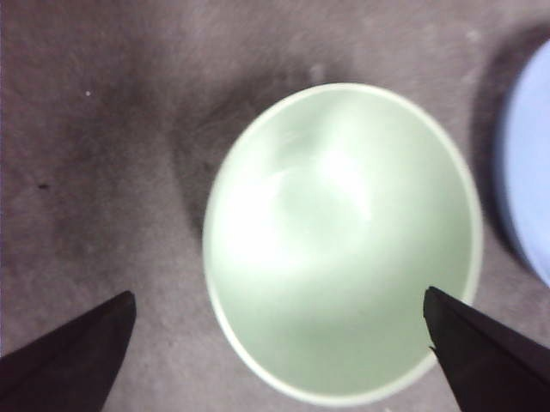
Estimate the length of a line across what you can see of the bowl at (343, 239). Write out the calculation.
Physical size ≈ 13.8 cm
Opposite edges: (259, 377), (421, 109)
Apparent size = √((421 - 259)² + (377 - 109)²) = 313 px
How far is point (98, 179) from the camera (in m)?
0.18
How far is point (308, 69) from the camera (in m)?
0.22
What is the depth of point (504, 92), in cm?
27.3
